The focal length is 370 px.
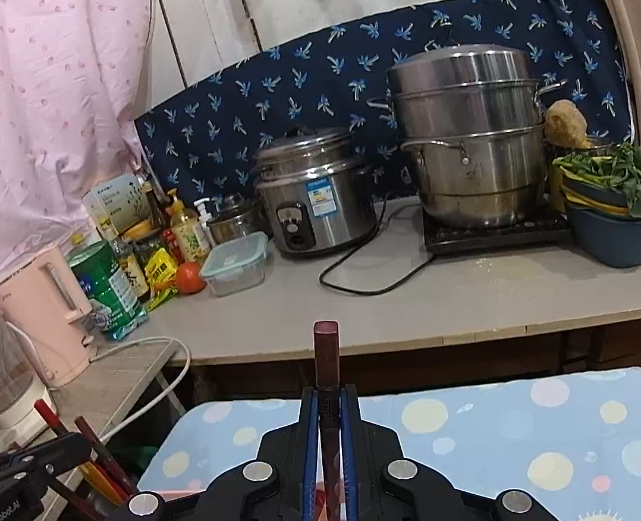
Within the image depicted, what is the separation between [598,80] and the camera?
0.626m

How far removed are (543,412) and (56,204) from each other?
3.666ft

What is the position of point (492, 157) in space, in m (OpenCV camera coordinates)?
(0.277, -0.176, 0.541)

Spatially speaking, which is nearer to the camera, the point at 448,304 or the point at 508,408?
the point at 508,408

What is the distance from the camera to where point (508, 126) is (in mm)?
521

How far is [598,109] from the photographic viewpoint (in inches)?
25.87

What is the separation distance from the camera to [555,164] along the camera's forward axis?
54.6cm

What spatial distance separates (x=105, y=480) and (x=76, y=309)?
0.535 m

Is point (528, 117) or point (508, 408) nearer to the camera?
point (508, 408)

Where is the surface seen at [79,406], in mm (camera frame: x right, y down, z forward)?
(-410, 229, 487)

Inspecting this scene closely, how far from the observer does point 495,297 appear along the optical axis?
0.503 metres

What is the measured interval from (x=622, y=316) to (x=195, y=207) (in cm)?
107.5

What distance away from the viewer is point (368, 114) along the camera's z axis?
3.018ft

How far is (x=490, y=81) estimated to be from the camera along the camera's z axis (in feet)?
1.589

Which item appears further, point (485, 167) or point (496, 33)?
point (496, 33)

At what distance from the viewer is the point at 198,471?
397 millimetres

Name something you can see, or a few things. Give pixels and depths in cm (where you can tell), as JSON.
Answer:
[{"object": "green canister", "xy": [106, 289], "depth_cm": 70.4}, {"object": "rice cooker", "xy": [313, 191], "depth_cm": 74.0}, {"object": "tomato", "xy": [189, 278], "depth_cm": 83.1}, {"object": "lidded clear box", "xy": [233, 263]}, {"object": "stacked steel steamer", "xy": [471, 137], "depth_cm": 53.3}, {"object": "pink kettle", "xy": [43, 313], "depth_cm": 54.5}]

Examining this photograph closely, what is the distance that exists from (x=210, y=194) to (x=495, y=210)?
89.5 cm
